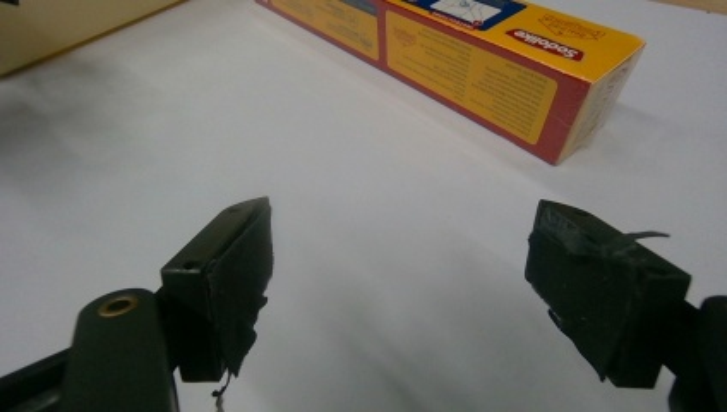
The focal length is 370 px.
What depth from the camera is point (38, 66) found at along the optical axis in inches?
13.08

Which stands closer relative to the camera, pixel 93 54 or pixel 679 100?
pixel 679 100

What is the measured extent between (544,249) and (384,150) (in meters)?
0.15

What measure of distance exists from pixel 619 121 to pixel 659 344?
20.7 cm

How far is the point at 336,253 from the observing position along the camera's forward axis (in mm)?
185

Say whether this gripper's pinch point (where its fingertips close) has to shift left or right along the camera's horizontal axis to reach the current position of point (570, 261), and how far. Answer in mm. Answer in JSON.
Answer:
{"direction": "right", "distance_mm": 37}

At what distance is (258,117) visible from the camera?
26.0 centimetres

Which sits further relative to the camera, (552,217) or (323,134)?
(323,134)

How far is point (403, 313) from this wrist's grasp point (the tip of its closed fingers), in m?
0.07

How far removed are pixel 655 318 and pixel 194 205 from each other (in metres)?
0.21

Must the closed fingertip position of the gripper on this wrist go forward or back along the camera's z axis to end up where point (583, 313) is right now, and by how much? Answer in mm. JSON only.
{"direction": "back", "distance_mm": 34}

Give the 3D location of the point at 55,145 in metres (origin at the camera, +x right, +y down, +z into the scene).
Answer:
(-0.214, -0.042, 0.258)

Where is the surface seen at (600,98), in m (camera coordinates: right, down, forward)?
(0.120, -0.054, 0.187)

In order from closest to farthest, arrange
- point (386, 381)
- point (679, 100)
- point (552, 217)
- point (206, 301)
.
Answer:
point (206, 301) → point (552, 217) → point (386, 381) → point (679, 100)

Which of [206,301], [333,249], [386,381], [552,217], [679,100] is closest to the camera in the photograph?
[206,301]

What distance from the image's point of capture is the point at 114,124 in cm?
26.8

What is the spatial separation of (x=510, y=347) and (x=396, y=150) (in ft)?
0.41

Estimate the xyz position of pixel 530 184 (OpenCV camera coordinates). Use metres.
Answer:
(0.091, -0.011, 0.202)

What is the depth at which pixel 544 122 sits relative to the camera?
197 millimetres

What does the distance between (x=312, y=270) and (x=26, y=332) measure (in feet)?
0.44

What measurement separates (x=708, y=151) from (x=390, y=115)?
0.598 feet

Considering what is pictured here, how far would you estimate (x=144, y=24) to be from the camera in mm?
371

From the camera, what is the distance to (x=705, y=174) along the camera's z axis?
7.75 inches

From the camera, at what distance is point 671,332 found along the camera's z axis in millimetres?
67

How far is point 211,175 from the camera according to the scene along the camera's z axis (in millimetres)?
226

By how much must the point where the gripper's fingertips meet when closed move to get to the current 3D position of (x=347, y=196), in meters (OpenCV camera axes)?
(-0.017, -0.012, 0.095)

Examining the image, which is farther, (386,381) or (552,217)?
(386,381)
